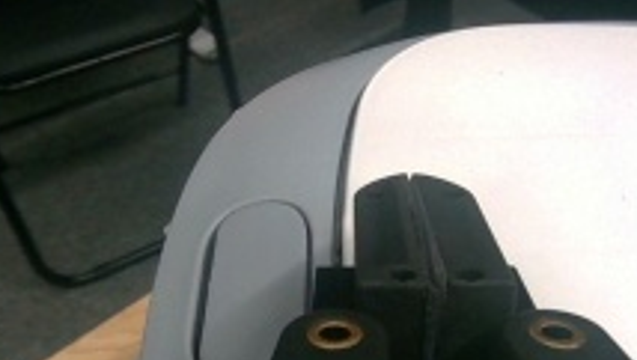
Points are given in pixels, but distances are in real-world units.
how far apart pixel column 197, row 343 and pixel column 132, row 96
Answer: Roughly 58.4 inches.
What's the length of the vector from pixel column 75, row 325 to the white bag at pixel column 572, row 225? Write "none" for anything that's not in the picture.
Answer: none
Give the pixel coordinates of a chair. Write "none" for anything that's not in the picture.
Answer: column 37, row 7
